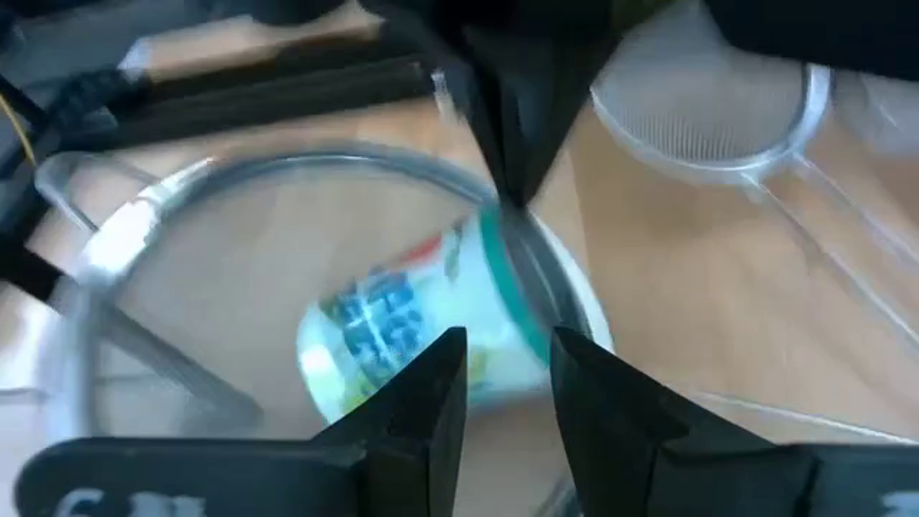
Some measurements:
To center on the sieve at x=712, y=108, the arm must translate right.
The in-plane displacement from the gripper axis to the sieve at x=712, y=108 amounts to 11.3 centimeters to the right and 4.9 centimeters up.
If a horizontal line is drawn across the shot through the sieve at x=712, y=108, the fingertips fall below it.
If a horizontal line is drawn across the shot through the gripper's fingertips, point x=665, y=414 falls below it.
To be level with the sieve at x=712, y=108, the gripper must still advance 14.5 centimeters.
